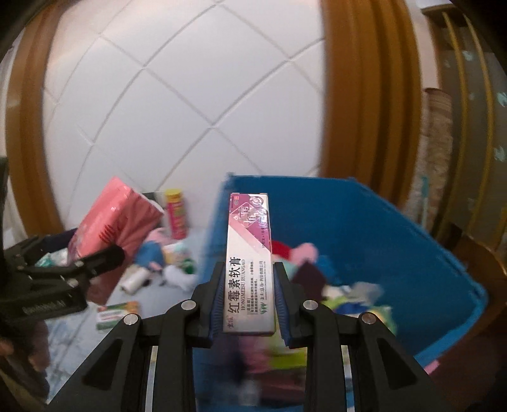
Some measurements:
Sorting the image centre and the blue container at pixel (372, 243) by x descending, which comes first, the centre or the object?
the object
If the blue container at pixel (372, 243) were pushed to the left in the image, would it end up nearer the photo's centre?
yes
